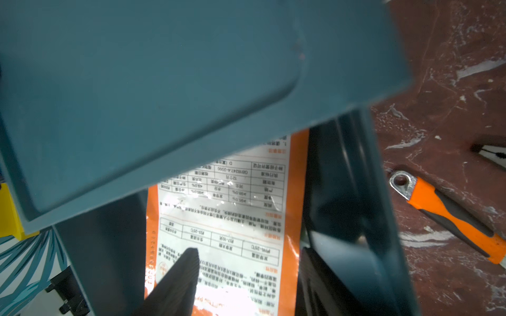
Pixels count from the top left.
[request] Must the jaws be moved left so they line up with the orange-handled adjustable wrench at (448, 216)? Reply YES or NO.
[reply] NO.
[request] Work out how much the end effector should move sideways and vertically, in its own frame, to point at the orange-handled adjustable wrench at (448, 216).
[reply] Right: 8.4 inches, then down: 2.0 inches.
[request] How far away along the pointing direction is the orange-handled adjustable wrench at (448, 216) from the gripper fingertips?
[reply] 3.2 inches.
